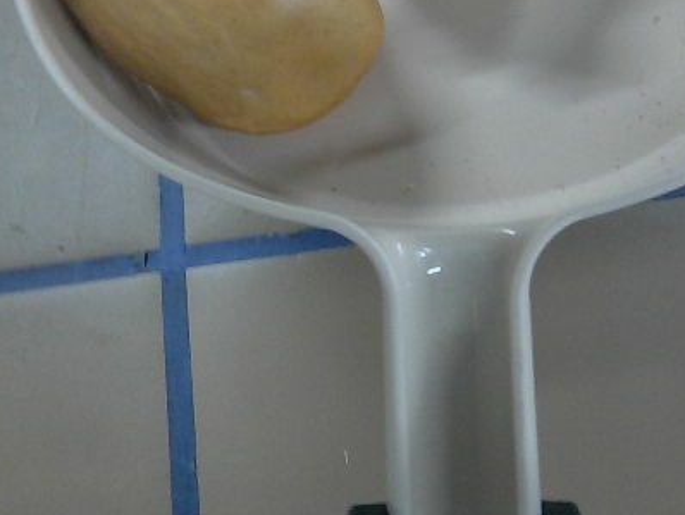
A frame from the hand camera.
How far away does pixel [250, 457] sit from the point where this was shot? Report lengths in centimeters. -> 33.6 cm
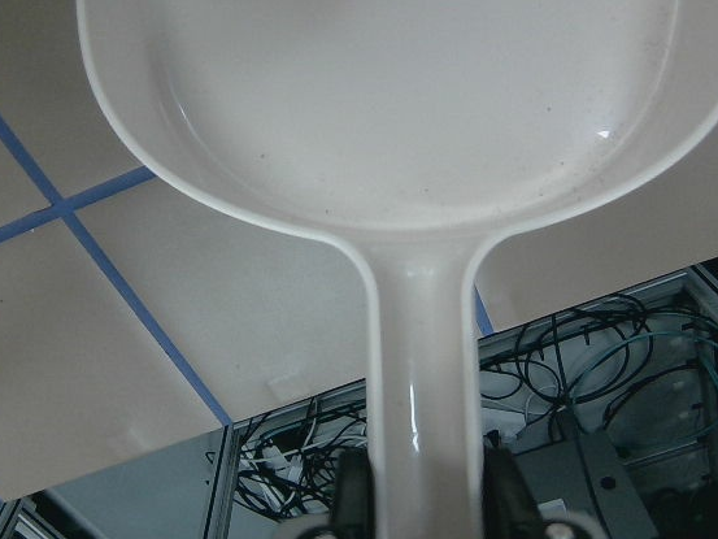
How far away does pixel [48, 396] sit from the point where this was shot? Report lengths in centimeters. -> 53.9 cm
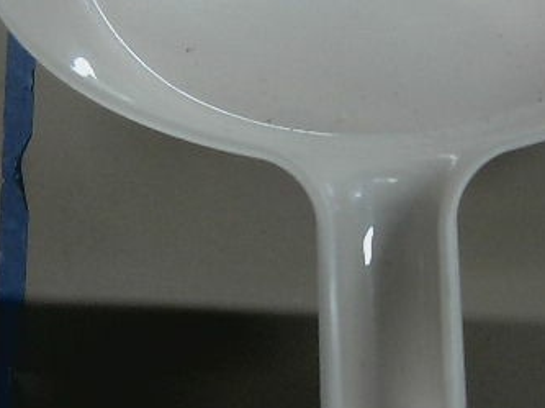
How far away does pixel [450, 302] sit from the point where this was shot? Report lengths in centimeters. -> 15.4 cm
